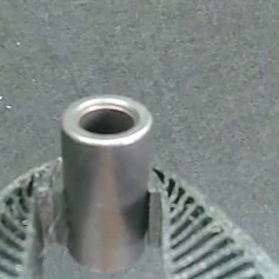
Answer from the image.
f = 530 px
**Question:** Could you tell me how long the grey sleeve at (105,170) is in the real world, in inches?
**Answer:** 1.6 inches

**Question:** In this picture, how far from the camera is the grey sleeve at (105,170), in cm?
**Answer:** 11.1 centimeters

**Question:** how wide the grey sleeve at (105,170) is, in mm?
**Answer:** 18 millimeters

